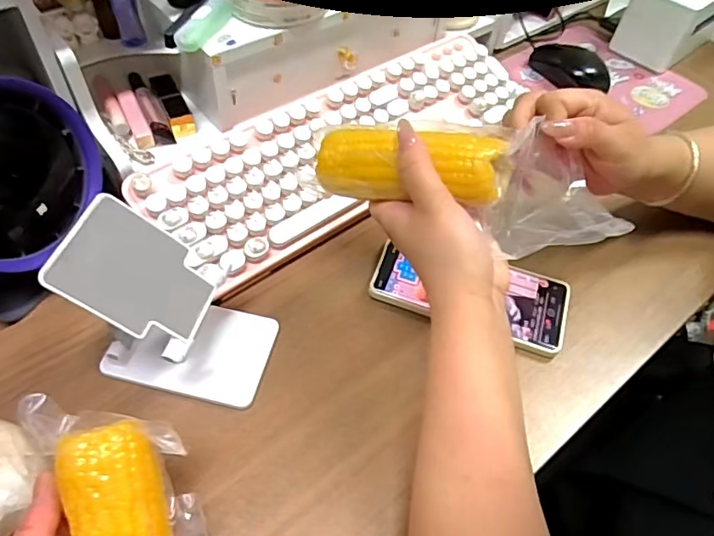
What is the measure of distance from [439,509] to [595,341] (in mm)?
231

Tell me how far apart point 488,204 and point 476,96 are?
0.297m

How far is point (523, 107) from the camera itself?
1.287 feet

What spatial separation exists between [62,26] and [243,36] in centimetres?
16.6

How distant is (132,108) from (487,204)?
0.358 metres

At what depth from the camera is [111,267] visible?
1.132 feet

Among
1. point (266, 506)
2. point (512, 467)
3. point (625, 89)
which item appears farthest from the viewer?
point (625, 89)

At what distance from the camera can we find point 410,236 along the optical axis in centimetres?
32.5

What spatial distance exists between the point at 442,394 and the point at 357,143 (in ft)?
0.573

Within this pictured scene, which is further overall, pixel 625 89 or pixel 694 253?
pixel 625 89

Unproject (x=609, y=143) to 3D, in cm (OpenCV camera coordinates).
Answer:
(17.5, -8.6, 37.4)

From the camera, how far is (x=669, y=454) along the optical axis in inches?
15.69

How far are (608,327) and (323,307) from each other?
24.4 centimetres

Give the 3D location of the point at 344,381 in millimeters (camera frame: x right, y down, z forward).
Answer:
(-10, 88, 410)

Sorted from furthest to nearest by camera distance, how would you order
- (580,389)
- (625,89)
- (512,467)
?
(625,89)
(580,389)
(512,467)

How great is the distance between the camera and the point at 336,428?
0.391m

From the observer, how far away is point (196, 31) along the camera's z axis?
449 millimetres

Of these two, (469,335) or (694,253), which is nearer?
(469,335)

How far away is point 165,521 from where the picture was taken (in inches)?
11.30

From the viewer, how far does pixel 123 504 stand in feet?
0.883

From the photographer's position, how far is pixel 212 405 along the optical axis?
0.392 metres

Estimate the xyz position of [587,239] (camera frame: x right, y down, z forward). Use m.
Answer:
(0.141, -0.018, 0.328)

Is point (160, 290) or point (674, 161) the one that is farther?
point (674, 161)
